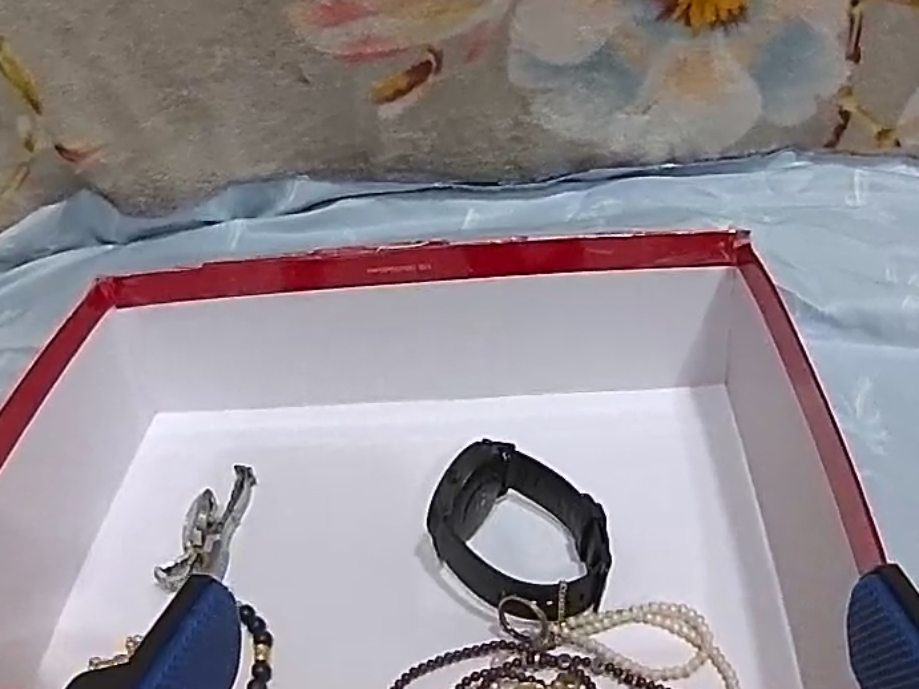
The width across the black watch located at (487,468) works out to 7.6 cm.
